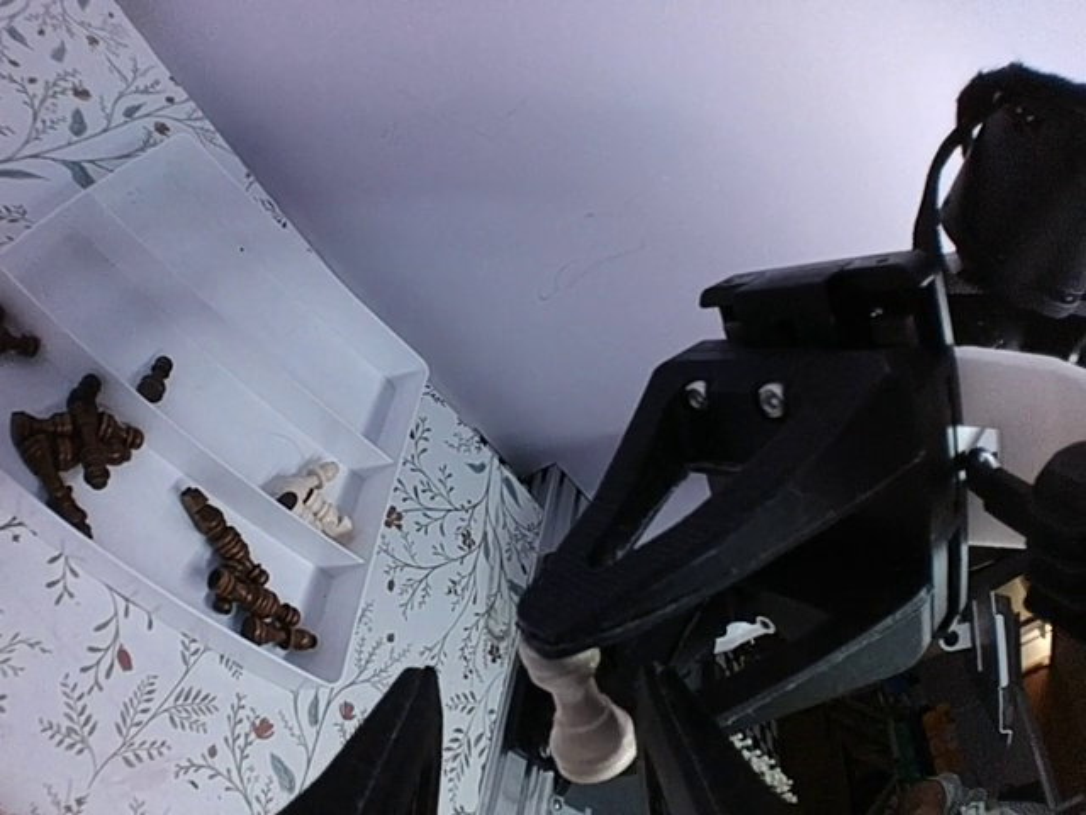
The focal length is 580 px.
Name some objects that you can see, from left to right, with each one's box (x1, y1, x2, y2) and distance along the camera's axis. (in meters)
1. white plastic tray: [0, 138, 426, 688], 0.307 m
2. brown wooden chess piece: [12, 431, 92, 537], 0.192 m
3. brown wooden chess piece: [68, 374, 110, 491], 0.221 m
4. brown wooden chess piece: [98, 411, 144, 452], 0.232 m
5. brown wooden chess piece: [105, 447, 132, 467], 0.232 m
6. brown wooden chess piece: [137, 357, 173, 404], 0.263 m
7. brown wooden chess piece: [182, 487, 270, 586], 0.263 m
8. brown wooden chess piece: [241, 615, 317, 650], 0.252 m

